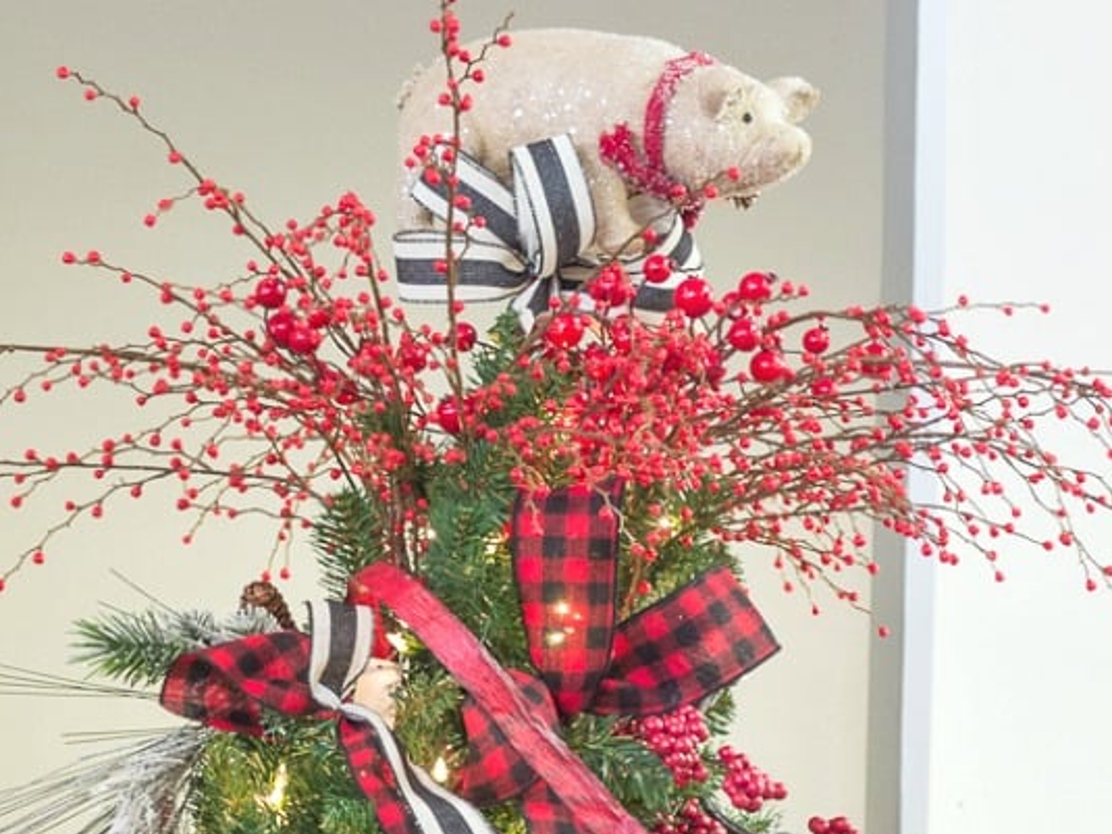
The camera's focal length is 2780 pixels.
How long do you think the pig figurine at (618, 123) is? Give it in metres. A rough figure will do. -> The length of the pig figurine at (618, 123) is about 0.3 meters.
How far does the pig figurine at (618, 123) lie from the point of view of this shot? Give it in metres. A rough figure will do. -> From the look of it, the pig figurine at (618, 123) is 2.0 meters from the camera.
